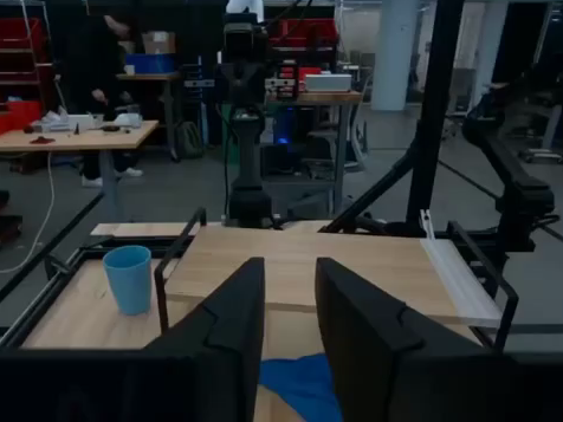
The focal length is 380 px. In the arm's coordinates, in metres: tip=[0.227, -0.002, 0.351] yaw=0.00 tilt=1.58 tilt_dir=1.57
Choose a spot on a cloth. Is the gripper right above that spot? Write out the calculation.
Cloth: pixel (297, 378)
Where the gripper would land: below the image
Error right in the image: about 0.035 m
Error up in the image: about 0.309 m
Image right, in the arm's axes = (cos(yaw), sin(yaw)) = (cos(0.00), sin(0.00)) = (1.000, 0.000)
Image up, in the arm's axes = (-sin(yaw), cos(yaw)) = (0.000, 1.000)
Move = error right * image right + error up * image up = 0.035 * (1.000, 0.000) + 0.309 * (0.000, 1.000) = (0.035, 0.309) m
New position = tip + move = (0.227, -0.002) + (0.035, 0.309) = (0.262, 0.307) m
Distance to move = sqrt(0.035^2 + 0.309^2) = 0.311 m
Lined up (within 0.02 m)? 0.311 >= 0.02, so no
